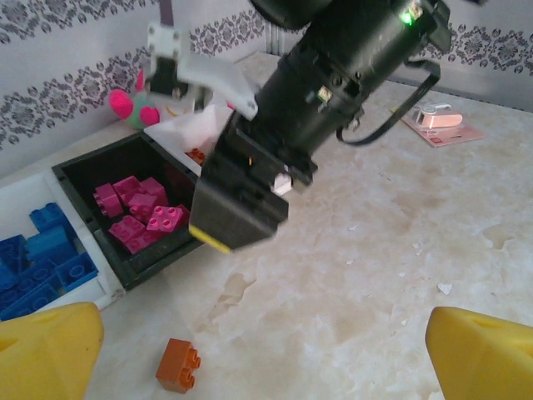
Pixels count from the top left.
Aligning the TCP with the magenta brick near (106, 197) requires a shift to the left.
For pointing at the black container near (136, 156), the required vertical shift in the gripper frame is down.
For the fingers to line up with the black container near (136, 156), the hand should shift 171 millimeters left.
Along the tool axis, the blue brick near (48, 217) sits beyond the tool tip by 262 millimeters.
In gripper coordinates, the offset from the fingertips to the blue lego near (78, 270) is 182 millimeters left, 129 millimeters down and 189 millimeters forward.
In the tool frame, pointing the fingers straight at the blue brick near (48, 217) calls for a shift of 251 millimeters left and 109 millimeters down.
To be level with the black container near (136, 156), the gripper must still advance 351 millimeters.
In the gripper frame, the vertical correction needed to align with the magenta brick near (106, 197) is 102 millimeters down.
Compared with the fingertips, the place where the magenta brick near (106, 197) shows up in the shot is higher.
